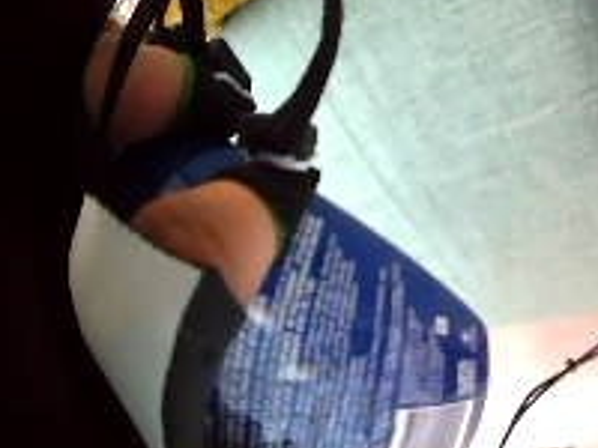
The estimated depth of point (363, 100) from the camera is 13.1 cm.
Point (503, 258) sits 13.2 cm from the camera.
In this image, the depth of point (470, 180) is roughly 11.2 cm.
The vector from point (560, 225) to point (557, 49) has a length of 10.7 cm.
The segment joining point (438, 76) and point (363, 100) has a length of 5.0 cm.
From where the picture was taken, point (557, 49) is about 3.8 cm away.
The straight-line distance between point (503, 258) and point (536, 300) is 7.2 cm.
